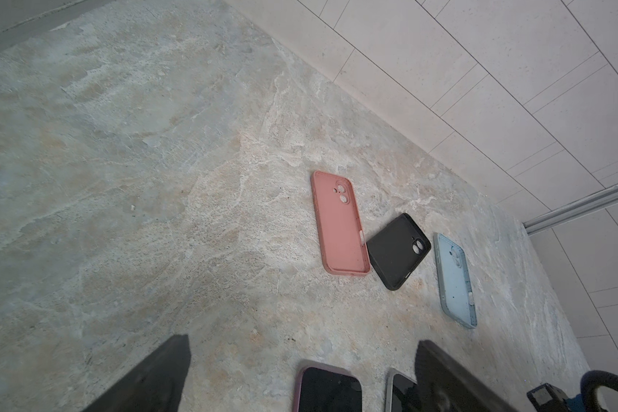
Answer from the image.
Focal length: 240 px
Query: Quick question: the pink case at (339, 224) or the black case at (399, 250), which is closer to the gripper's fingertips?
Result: pink case
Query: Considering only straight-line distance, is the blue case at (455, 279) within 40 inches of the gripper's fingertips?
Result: yes
